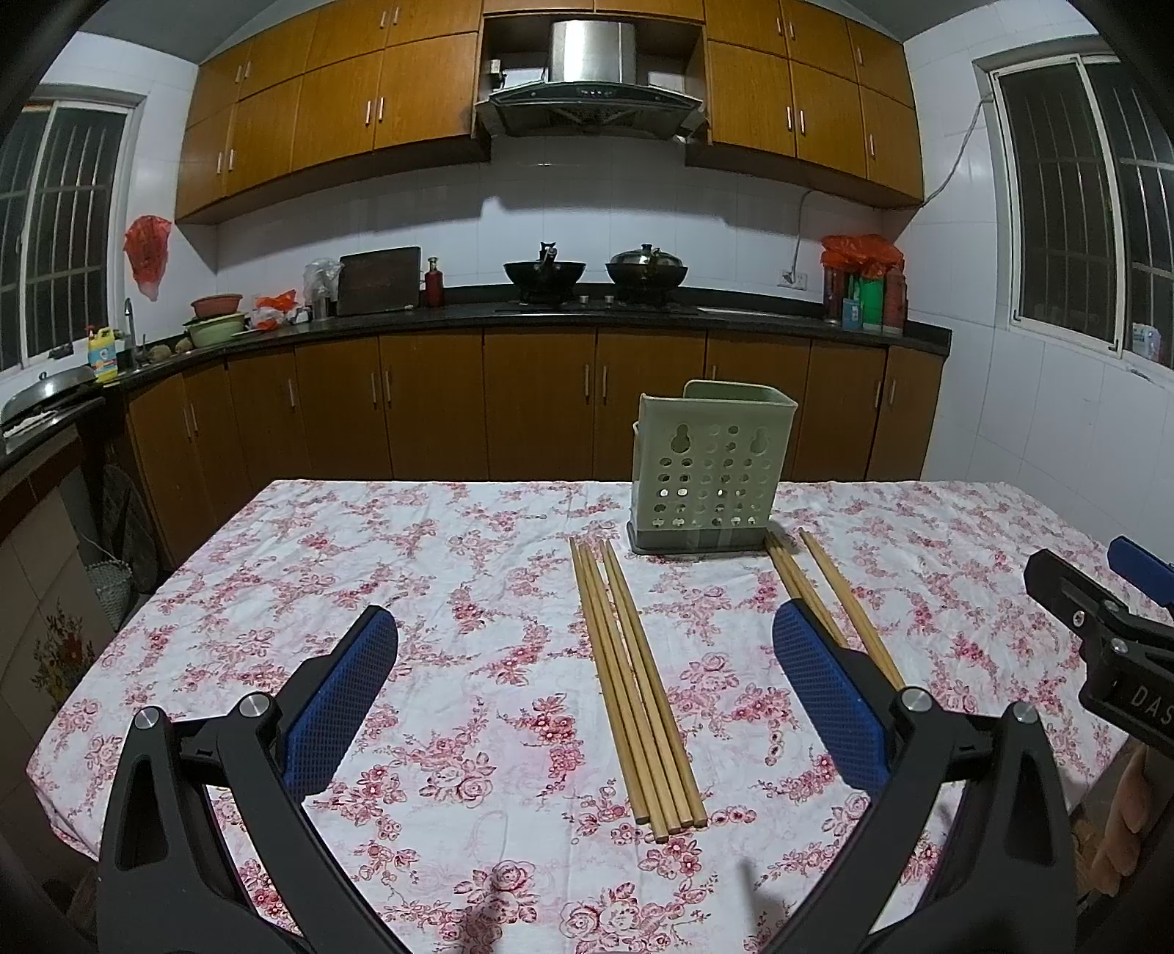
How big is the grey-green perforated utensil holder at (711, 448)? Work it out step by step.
Actual size: about 15.7 cm
Opposite edges: (708, 551), (718, 382)
Apparent size = sqrt((718 - 708)^2 + (551 - 382)^2) = 169 px
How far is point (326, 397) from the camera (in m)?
1.49
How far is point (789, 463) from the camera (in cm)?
167.8
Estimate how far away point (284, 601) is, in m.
0.31
